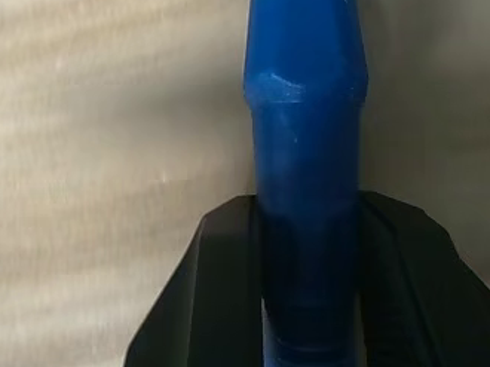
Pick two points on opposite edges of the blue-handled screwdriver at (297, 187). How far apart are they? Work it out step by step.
True size ≈ 1.5 cm
Endpoints: (256, 187), (357, 187)
Size in pixels = 357 − 256 = 101 px
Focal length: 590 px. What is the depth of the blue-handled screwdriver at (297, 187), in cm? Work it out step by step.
Depth = focal length × true size / size in pixels = 590 × 1.5 / 101 = 8.8 cm
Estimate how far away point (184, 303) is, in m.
0.070
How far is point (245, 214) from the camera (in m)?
0.086
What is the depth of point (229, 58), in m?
0.106
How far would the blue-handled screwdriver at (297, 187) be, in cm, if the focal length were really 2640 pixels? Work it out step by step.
Depth = focal length × true size / size in pixels = 2640 × 1.5 / 101 = 39.2 cm
